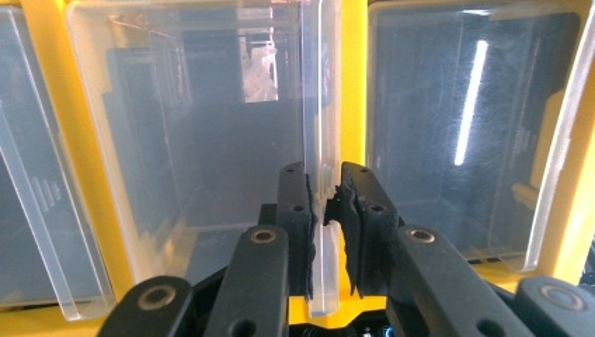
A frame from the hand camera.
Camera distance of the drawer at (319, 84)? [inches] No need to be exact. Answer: About 3in
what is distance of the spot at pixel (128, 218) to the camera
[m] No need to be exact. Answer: About 0.12m
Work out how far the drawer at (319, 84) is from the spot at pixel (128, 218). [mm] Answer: About 90mm
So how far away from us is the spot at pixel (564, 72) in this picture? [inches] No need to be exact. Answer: About 4in
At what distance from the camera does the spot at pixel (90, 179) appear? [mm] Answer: About 108mm
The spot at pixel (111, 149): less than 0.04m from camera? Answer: No
